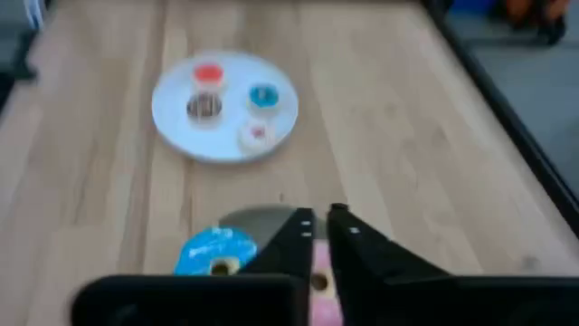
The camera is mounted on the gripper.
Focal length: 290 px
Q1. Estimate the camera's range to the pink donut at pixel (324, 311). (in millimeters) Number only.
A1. 268

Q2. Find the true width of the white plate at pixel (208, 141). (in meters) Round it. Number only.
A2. 0.19

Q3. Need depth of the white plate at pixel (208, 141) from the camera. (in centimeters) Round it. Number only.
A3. 36

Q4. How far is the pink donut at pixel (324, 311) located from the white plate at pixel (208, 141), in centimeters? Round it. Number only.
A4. 23

